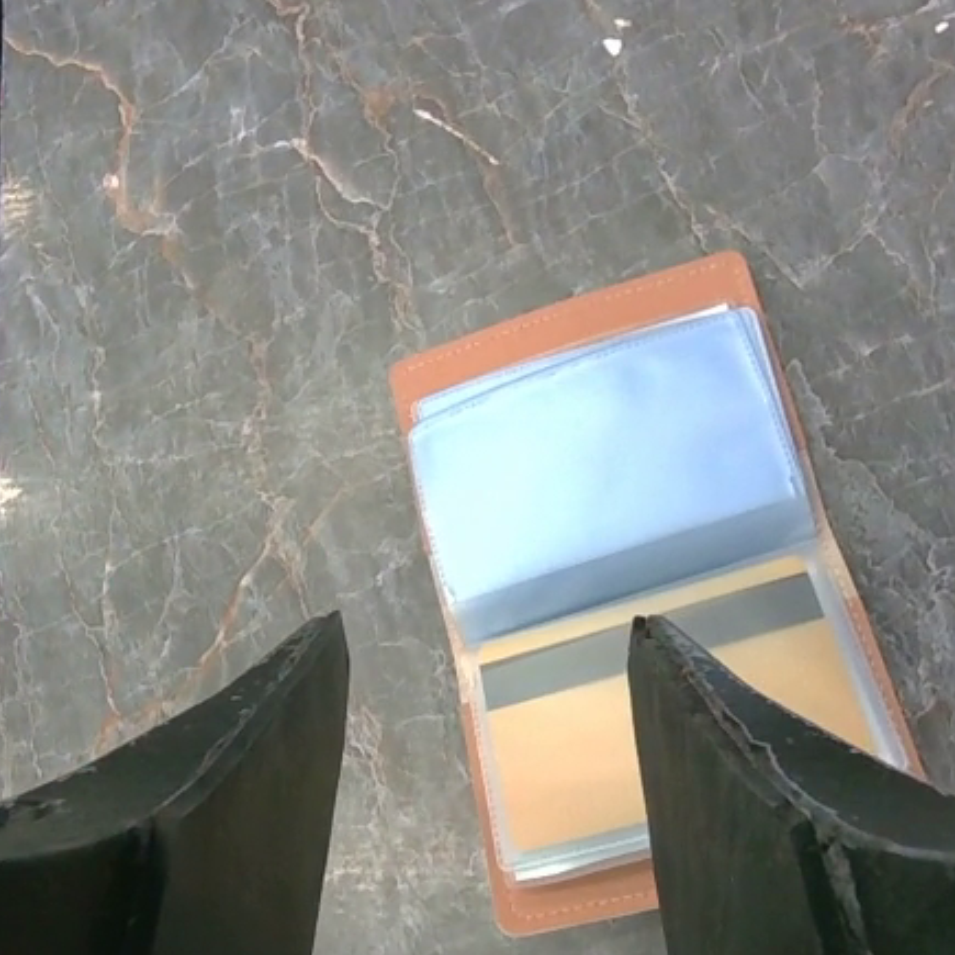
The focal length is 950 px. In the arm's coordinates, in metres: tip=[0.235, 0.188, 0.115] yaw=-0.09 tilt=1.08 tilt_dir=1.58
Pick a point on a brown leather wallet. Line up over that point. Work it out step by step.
Brown leather wallet: at (536, 907)
Spot straight below the gripper: (553, 661)
Offset right in the picture ≈ -0.004 m
Offset up in the picture ≈ -0.059 m
Picture right, in the arm's axes = (cos(yaw), sin(yaw)) = (cos(-0.09), sin(-0.09)) = (0.996, -0.090)
Picture up, in the arm's axes = (-sin(yaw), cos(yaw)) = (0.090, 0.996)
Move = offset right × picture right + offset up × picture up = -0.004 × (0.996, -0.090) + (-0.059) × (0.090, 0.996) = (-0.009, -0.058) m
Goal = tip + move = (0.235, 0.188) + (-0.009, -0.058) = (0.226, 0.130) m
Distance to move = √((-0.009)² + (-0.058)²) = 0.059 m
Lined up before the move (within 0.02 m)? 0.059 ≥ 0.02, so no
